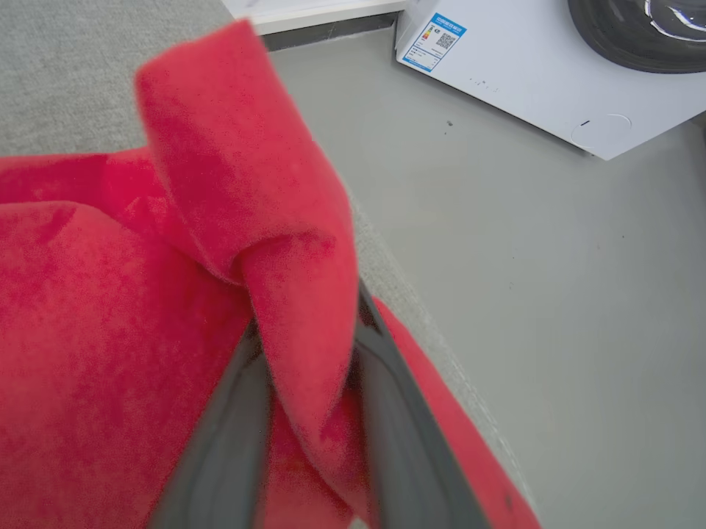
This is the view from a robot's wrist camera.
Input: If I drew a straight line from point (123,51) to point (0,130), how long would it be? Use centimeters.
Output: 6.5 centimeters
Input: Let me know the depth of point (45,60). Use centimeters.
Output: 12.9 centimeters
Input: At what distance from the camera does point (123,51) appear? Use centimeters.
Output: 14.8 centimeters
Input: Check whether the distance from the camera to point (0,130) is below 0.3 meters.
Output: yes
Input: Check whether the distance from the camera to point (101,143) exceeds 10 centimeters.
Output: yes
